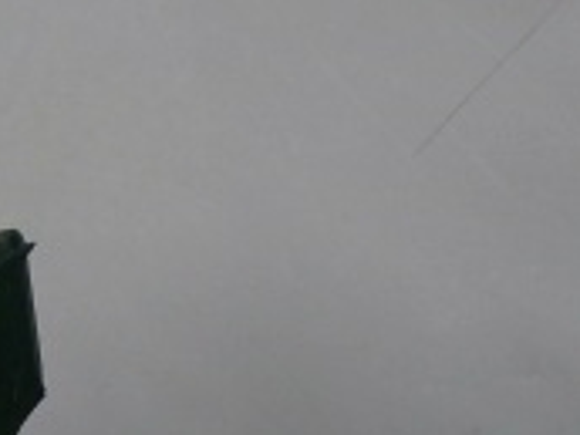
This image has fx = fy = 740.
Out of the surface at (x=440, y=180) and the surface at (x=375, y=426), closest to the camera is the surface at (x=375, y=426).
Out of the surface at (x=278, y=311) and the surface at (x=470, y=112), closest to the camera is the surface at (x=278, y=311).
Out of the surface at (x=423, y=163) and the surface at (x=21, y=1), closest to the camera is the surface at (x=423, y=163).
From where the picture was taken, the surface at (x=278, y=342) is about 151 millimetres away.
The straight-line distance between the surface at (x=440, y=180) and the surface at (x=278, y=342) is 62 millimetres.
The Euclidean distance from the surface at (x=470, y=112) to the surface at (x=278, y=311) measures 85 millimetres.
